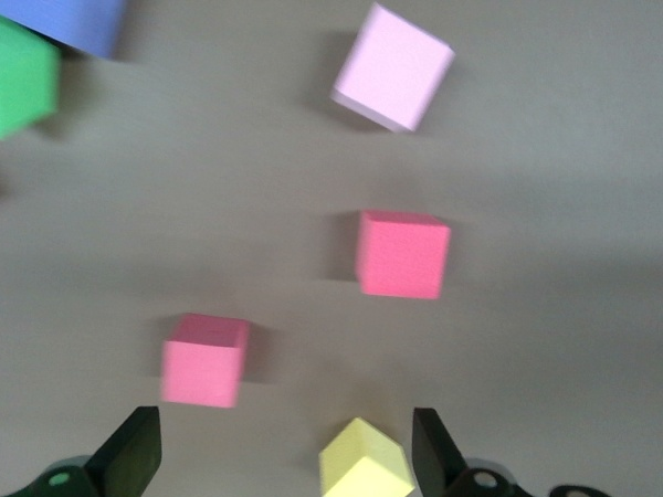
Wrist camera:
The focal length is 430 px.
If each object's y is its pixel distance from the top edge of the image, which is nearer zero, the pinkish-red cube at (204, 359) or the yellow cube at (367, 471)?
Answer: the pinkish-red cube
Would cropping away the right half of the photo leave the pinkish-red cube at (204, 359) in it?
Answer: yes
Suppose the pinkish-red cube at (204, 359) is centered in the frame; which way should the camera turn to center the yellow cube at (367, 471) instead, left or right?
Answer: right
